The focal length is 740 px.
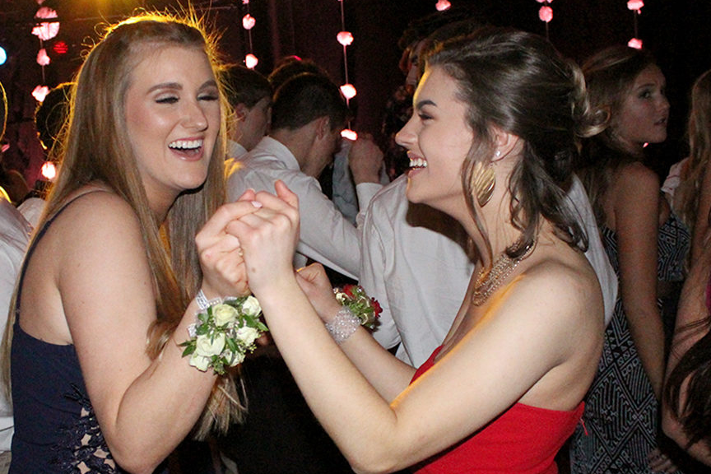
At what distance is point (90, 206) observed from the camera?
1.48 meters

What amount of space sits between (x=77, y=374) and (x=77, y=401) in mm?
61

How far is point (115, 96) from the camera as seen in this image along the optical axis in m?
1.68

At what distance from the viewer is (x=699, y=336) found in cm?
154

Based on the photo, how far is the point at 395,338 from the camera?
8.89 ft

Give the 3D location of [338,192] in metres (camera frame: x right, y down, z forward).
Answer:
(-0.11, -0.30, 4.98)

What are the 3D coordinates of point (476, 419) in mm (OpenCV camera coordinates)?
(215, 325, 1319)

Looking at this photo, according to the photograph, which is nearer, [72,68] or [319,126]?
[319,126]

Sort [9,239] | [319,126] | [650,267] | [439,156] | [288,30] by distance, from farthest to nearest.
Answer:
[288,30], [319,126], [650,267], [9,239], [439,156]

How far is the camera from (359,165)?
3279mm

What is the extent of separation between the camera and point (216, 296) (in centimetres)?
135

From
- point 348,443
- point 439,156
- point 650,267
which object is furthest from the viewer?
point 650,267

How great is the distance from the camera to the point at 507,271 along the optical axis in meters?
1.65

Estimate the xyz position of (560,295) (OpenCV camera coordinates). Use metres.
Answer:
(0.39, 0.11, 1.40)

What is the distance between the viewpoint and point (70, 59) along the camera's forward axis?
8.12 meters

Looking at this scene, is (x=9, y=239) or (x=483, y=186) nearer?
(x=483, y=186)

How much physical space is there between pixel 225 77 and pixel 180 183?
2.36 metres

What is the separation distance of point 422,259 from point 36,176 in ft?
23.9

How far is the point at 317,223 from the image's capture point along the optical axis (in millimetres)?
3413

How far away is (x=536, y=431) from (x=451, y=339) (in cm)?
39

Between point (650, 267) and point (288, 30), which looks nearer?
point (650, 267)

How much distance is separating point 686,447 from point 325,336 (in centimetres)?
85

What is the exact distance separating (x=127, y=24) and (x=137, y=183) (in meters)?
0.41
